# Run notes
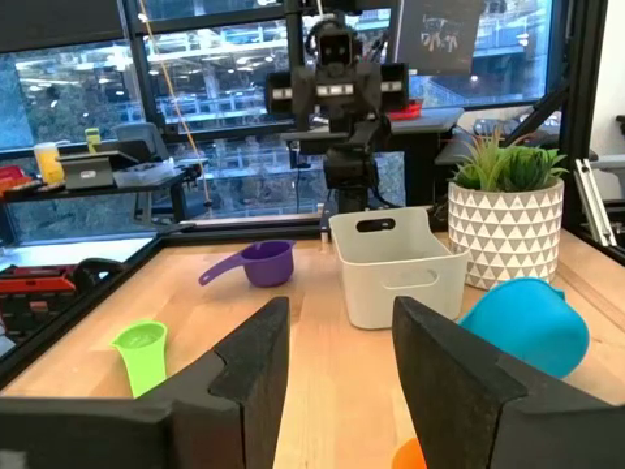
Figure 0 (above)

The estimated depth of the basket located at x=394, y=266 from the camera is 0.43 metres.
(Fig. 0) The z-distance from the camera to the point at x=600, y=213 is 0.65 metres.
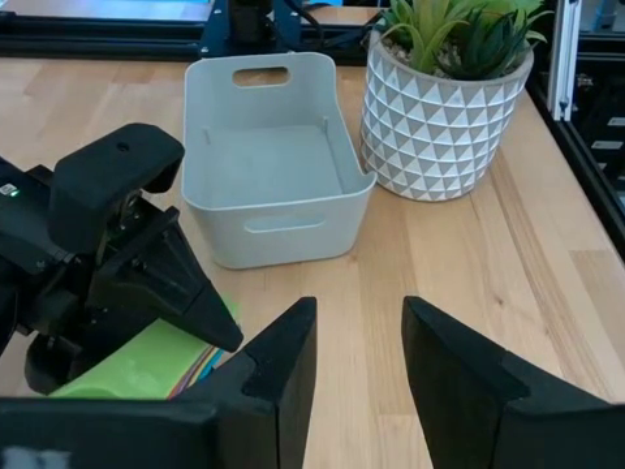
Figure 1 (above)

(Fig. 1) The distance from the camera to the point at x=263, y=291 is 0.33 metres.
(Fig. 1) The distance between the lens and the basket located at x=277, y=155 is 0.43 metres.
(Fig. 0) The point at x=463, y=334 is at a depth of 0.08 metres.
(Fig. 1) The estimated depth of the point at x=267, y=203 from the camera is 0.39 metres.
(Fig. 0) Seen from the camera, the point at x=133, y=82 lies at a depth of 3.26 metres.
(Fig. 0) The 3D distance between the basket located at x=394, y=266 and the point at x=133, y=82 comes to 3.43 metres.
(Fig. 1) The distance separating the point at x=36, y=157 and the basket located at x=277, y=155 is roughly 0.24 metres.
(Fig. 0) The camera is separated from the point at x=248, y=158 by 3.37 metres.
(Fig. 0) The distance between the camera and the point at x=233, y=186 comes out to 3.43 metres.
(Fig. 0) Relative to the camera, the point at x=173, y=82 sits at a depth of 3.25 metres.
